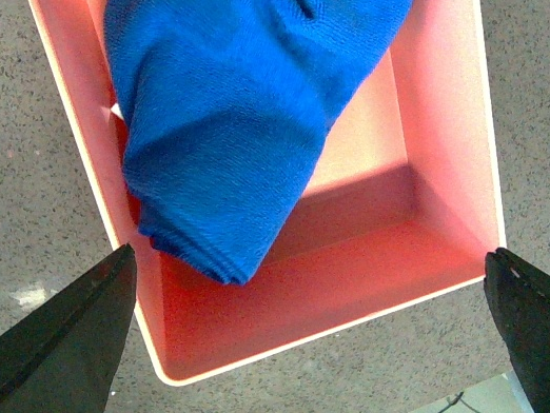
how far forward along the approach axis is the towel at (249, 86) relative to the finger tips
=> Around 15.9 cm
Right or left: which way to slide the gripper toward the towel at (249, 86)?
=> Left
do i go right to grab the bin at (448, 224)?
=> Yes
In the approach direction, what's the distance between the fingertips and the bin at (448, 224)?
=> Around 18.0 cm
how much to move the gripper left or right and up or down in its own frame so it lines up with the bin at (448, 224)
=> Right: 12.9 cm and down: 13.1 cm
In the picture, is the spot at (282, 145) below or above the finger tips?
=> Above
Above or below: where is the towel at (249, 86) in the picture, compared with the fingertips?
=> Above
